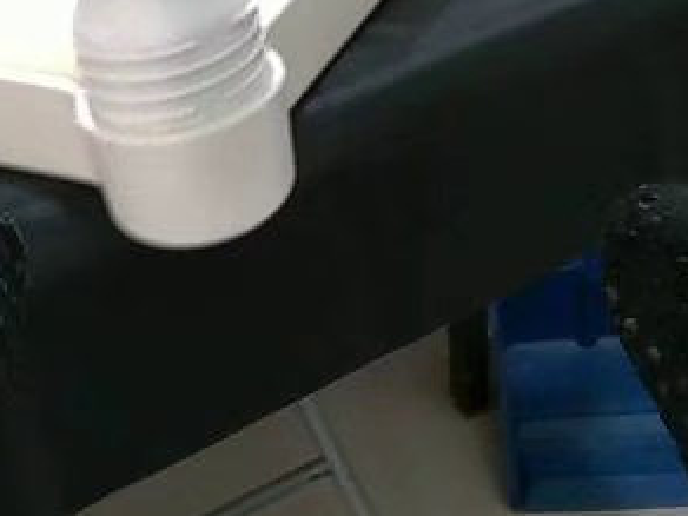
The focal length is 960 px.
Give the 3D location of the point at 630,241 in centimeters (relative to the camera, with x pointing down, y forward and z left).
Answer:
(-0.2, 10.0, -2.8)

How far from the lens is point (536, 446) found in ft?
3.156

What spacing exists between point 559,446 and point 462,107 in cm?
74.7

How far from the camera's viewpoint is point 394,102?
258mm

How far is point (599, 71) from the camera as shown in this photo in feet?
0.930

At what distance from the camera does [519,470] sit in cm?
94.5

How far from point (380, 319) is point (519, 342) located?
762 mm

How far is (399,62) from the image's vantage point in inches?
10.25

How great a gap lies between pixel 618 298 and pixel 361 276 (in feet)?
0.522

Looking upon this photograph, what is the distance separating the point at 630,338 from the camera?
0.103 metres

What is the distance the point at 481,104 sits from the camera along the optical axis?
10.56 inches

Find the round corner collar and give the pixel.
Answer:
(189, 170)

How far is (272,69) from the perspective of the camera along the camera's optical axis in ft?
0.672

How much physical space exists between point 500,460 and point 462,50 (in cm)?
78.9

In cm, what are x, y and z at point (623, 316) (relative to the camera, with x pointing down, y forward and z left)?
(0.6, 10.5, -2.9)
